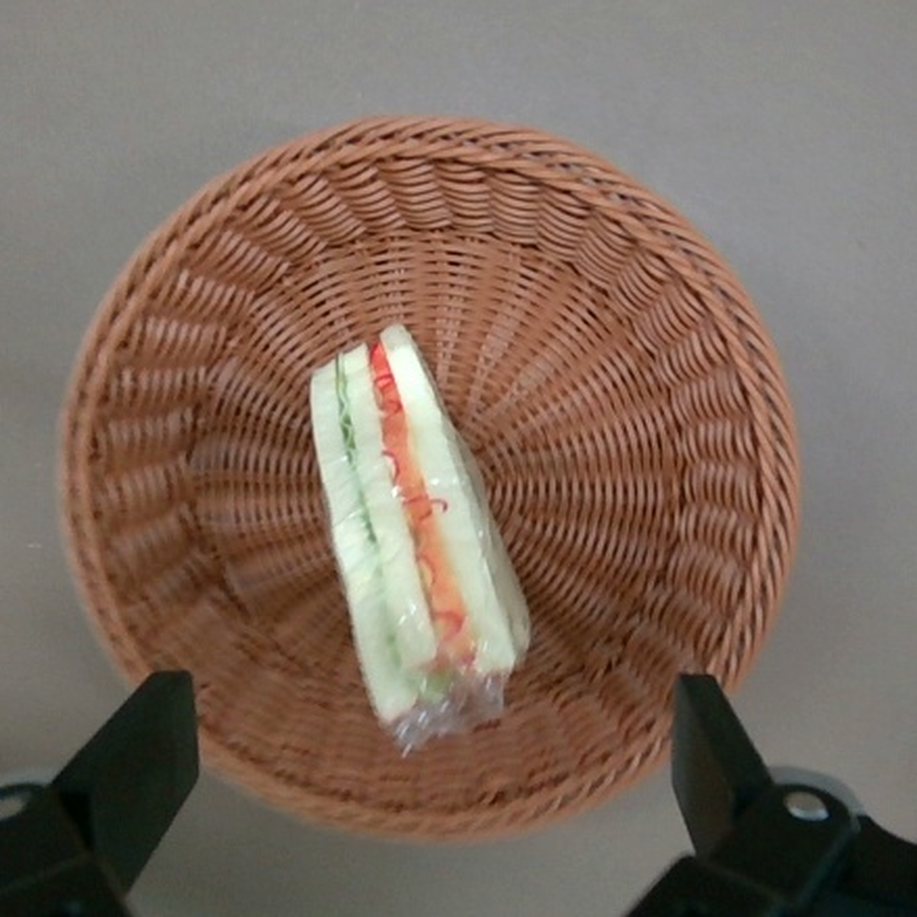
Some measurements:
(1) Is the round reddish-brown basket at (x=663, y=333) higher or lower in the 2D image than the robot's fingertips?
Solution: Higher.
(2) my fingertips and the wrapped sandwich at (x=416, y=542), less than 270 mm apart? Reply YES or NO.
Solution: YES.
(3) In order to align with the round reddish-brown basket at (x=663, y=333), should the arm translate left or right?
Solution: Right.
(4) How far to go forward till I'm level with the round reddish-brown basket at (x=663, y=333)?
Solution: Roughly 187 mm.
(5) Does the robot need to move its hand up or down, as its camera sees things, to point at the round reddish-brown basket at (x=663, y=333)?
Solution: Up.
